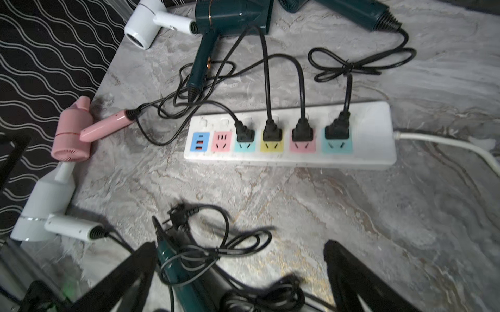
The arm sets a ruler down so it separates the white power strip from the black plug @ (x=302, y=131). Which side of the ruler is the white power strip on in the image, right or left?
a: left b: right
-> a
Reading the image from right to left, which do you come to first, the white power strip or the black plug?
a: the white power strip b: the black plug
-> b
